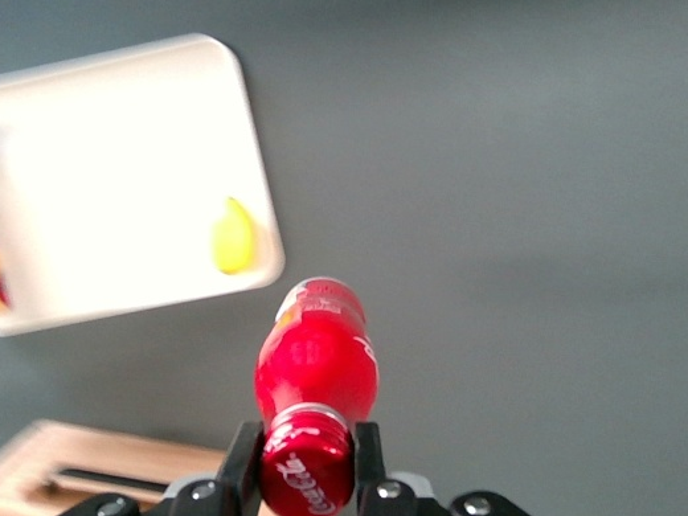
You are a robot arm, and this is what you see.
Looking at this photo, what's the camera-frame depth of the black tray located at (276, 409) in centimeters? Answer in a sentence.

I don't see a black tray.

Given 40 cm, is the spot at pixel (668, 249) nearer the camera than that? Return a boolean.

false

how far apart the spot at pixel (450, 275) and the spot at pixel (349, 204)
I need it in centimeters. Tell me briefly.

Around 14.1 cm, point to point.

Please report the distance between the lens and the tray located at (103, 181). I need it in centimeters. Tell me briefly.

Close to 55.2 cm.

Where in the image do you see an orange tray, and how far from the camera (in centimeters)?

I can't answer that: there isn't an orange tray in the photo.

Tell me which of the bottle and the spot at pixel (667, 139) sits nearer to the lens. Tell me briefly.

The bottle, by the look of it.

